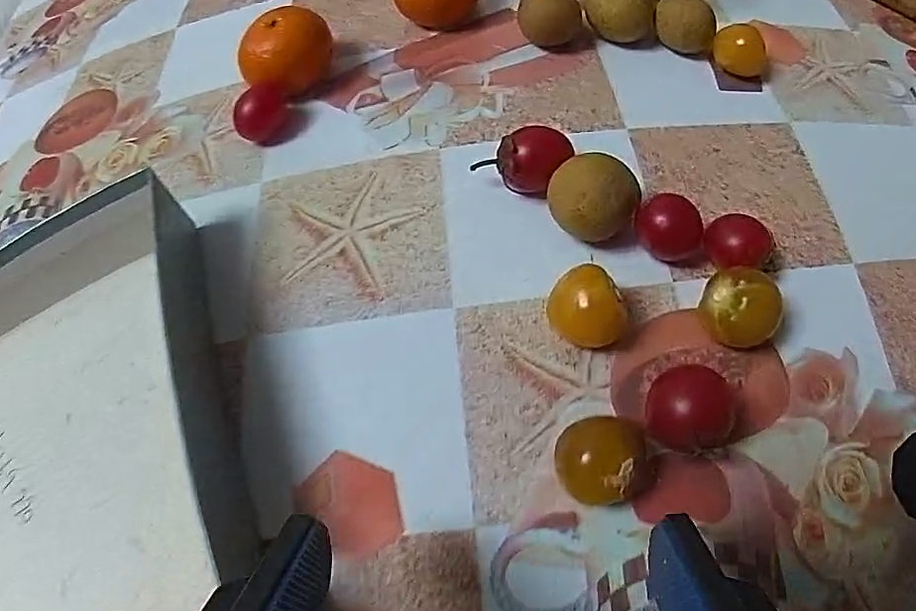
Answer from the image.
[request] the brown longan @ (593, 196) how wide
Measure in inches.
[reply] approximately 1.0 in
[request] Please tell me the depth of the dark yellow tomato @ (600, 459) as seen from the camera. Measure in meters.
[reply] approximately 0.139 m
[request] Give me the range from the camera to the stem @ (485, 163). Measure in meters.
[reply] approximately 0.184 m
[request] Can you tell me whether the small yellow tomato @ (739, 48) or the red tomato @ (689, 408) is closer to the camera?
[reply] the red tomato
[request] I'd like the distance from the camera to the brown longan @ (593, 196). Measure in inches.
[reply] approximately 6.5 in
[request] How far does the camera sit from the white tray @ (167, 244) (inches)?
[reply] approximately 6.4 in
